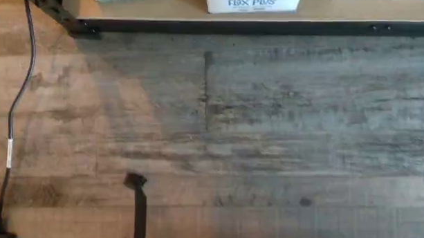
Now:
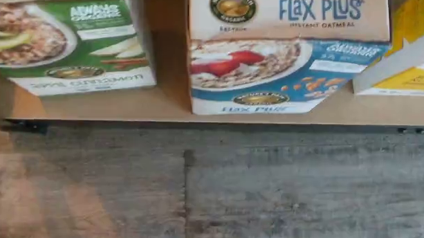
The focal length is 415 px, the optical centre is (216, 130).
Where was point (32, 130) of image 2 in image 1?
[91, 37]
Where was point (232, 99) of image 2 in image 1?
out of view
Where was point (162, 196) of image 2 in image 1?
[188, 86]
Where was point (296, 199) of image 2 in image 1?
[291, 89]
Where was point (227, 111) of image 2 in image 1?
[232, 4]
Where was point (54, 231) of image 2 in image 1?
[109, 111]
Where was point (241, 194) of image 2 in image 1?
[248, 84]
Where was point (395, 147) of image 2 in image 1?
[373, 47]
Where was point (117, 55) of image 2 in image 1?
out of view
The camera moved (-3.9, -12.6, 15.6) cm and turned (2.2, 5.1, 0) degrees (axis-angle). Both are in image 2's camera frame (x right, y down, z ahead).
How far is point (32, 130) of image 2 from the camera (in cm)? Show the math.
Match in image 1: (91, 37)
Lens distortion: small
Without the rotation = (91, 37) rotated by (-2.2, -5.1, 0) degrees = (51, 51)
Parallax in y = 51 - 130 = -79 px
Pixels from centre = 51 - 130 = -79 px
Depth = (focal length * move down - pixels from centre * move ahead) / parallax = (415 * (-12.6) - (-79) * 15.6) / (-79) = (-5229 - (-1232.4)) / (-79) = -3996.6 / (-79) = 50.6 cm
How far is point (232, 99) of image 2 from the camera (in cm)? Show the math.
Match in image 1: out of view, so can't triangulate
Depth by eye ~ 36.5 cm
